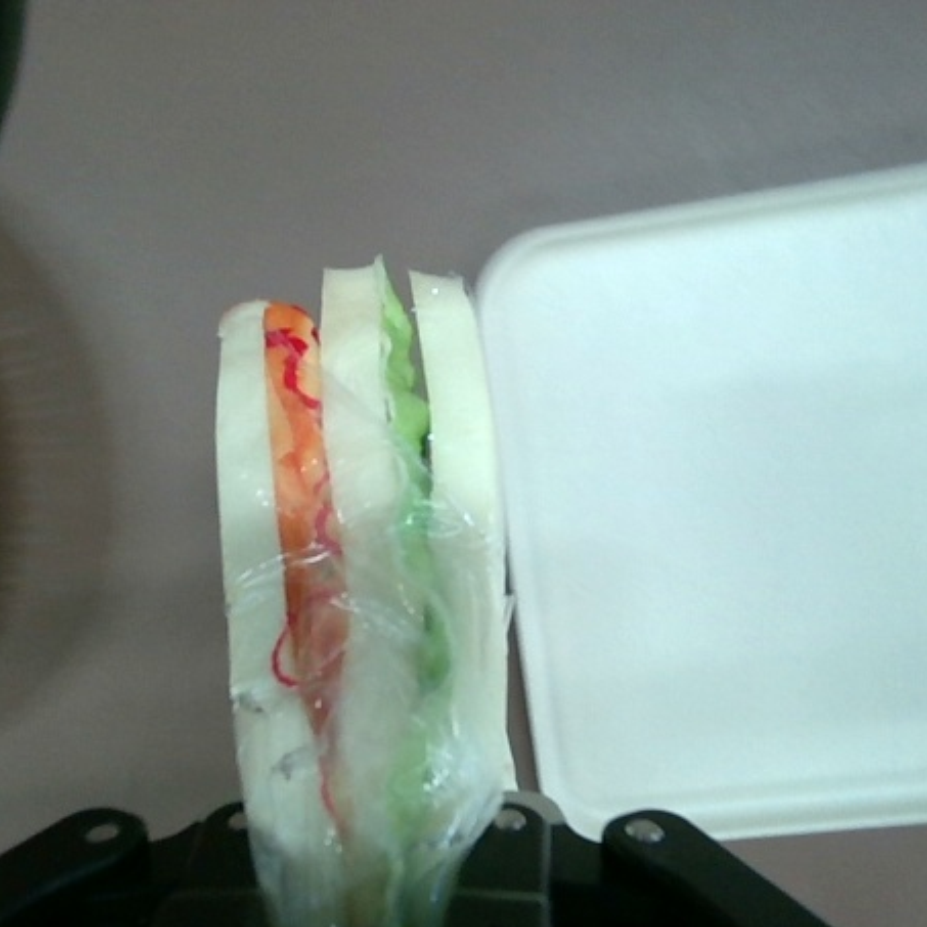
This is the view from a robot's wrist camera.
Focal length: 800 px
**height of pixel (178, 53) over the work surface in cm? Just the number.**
0.0

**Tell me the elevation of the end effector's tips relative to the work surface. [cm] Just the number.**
18.5

